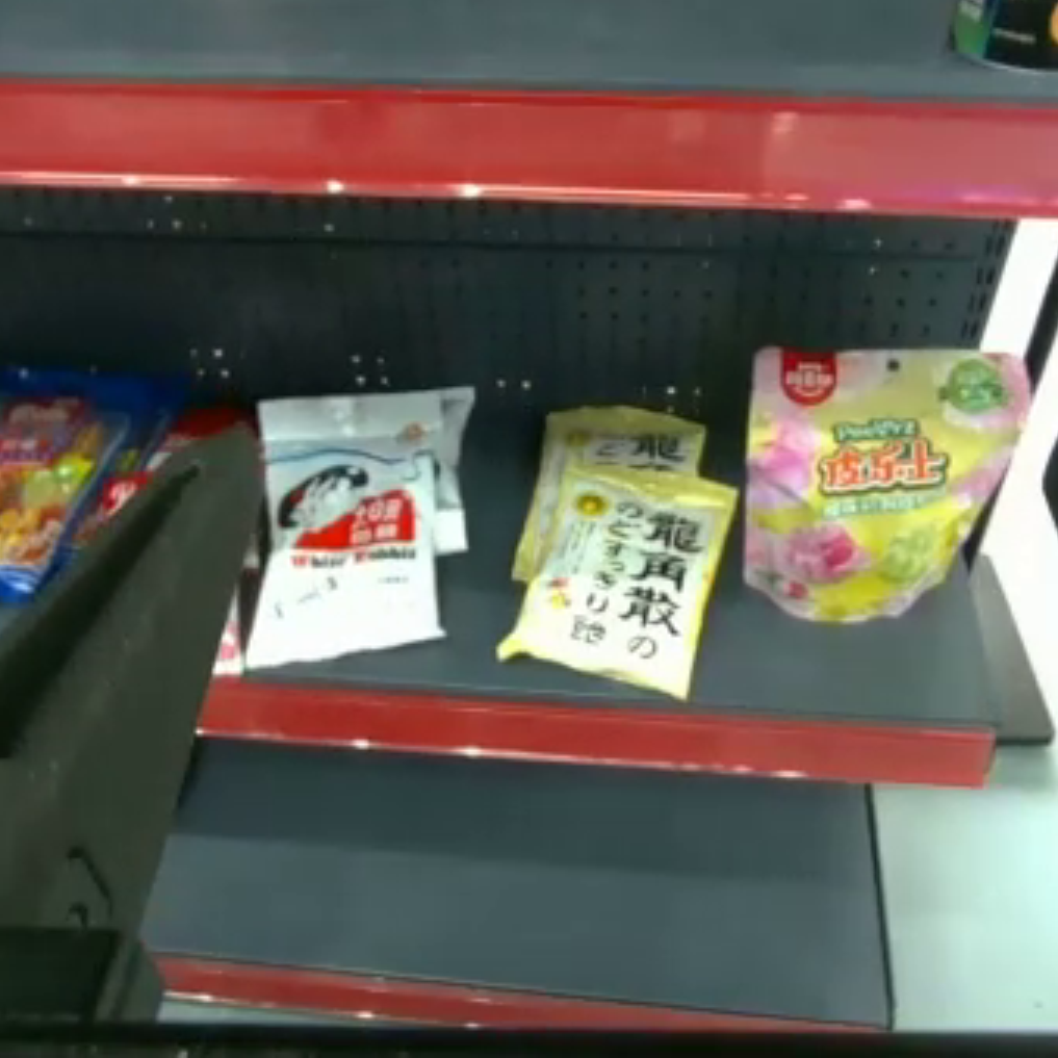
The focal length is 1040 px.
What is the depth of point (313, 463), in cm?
79.5
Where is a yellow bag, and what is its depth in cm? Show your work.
Location: (616, 600)
Edge pixels: (544, 554), (710, 595)
Apparent size = √((710 - 544)² + (595 - 554)²) = 171 px
Actual size ≈ 12.5 cm
Distance = focal length · actual size / apparent size = 1040 · 12.5 / 171 = 76.0 cm
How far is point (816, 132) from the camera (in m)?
0.390
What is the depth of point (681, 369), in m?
0.870
